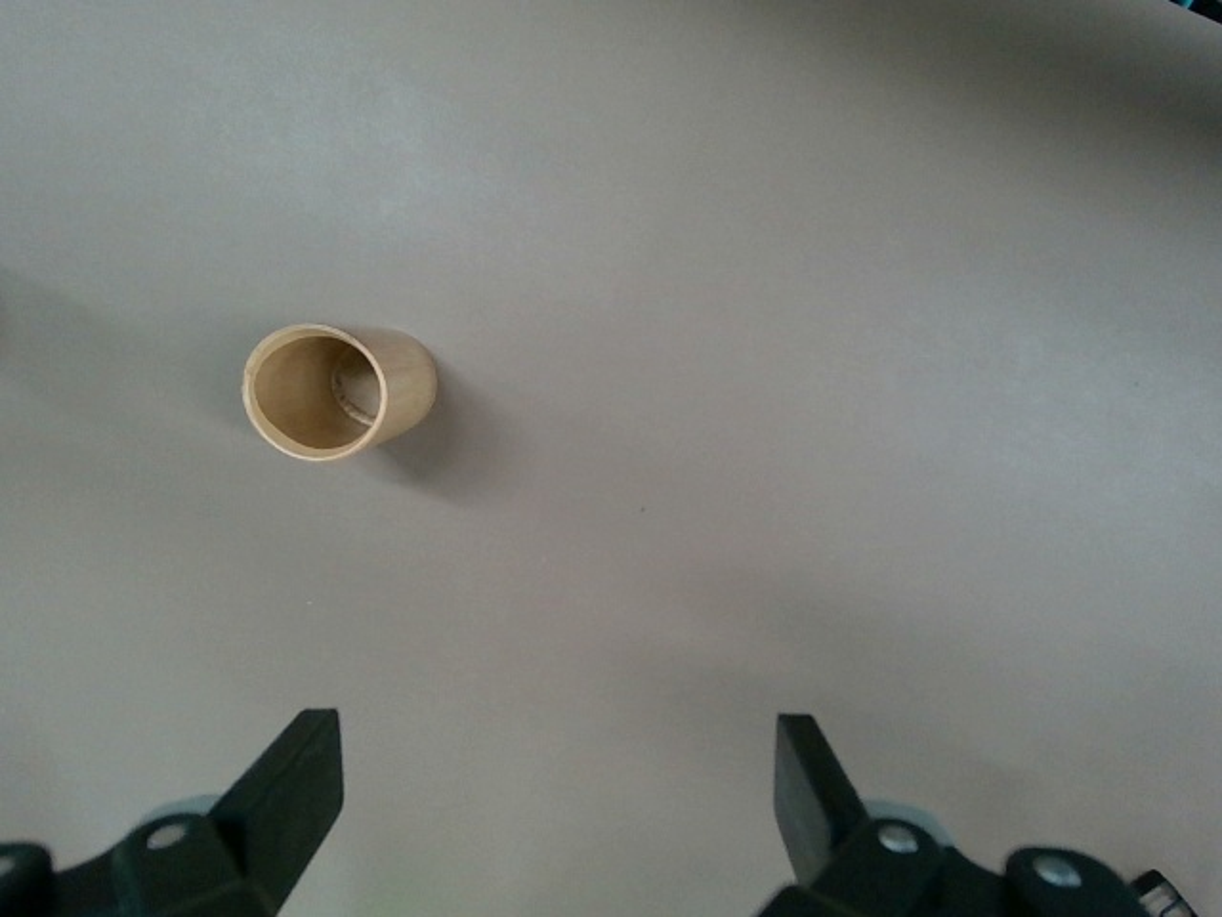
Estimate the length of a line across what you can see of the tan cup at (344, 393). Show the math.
Physical size ≈ 13.1 cm
Opposite edges: (243, 393), (434, 393)
Size in pixels = 434 − 243 = 191 px
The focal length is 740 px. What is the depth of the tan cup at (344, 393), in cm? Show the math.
Depth = focal length × physical size / size in pixels = 740 × 13.1 / 191 = 50.8 cm
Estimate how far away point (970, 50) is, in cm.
51.6
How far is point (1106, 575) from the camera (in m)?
0.58
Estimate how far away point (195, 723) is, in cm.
60.0
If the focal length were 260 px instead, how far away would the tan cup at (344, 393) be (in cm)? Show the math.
Depth = focal length × physical size / size in pixels = 260 × 13.1 / 191 = 17.8 cm
